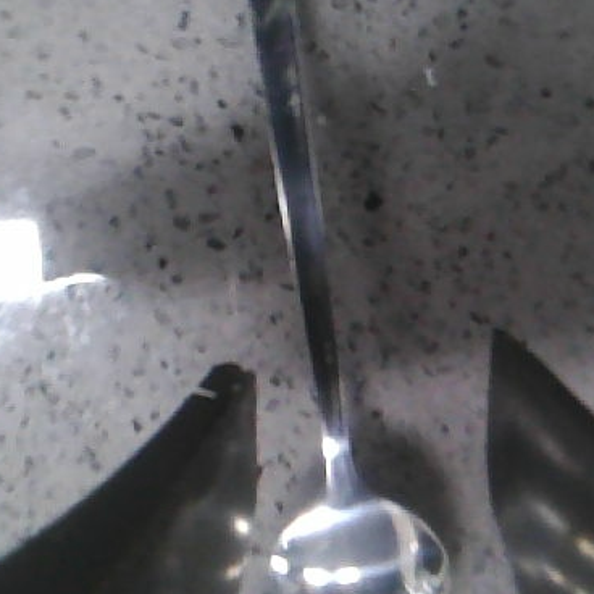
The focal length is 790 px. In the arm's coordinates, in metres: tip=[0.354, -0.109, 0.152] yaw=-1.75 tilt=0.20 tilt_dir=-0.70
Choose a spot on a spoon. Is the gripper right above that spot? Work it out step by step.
Spoon: at (357, 549)
Going straight down, the gripper lands at: (360, 335)
Error right in the image ≈ -0.002 m
Error up in the image ≈ -0.046 m
Image right, in the arm's axes = (cos(yaw), sin(yaw)) = (cos(-1.75), sin(-1.75)) = (-0.178, -0.984)
Image up, in the arm's axes = (-sin(yaw), cos(yaw)) = (0.984, -0.178)
Move = error right × image right + error up × image up = -0.002 × (-0.178, -0.984) + (-0.046) × (0.984, -0.178) = (-0.045, 0.010) m
New position = tip + move = (0.354, -0.109) + (-0.045, 0.010) = (0.309, -0.099) m
Distance to move = √((-0.045)² + 0.010²) = 0.046 m
Lined up (within 0.02 m)? 0.046 ≥ 0.02, so no
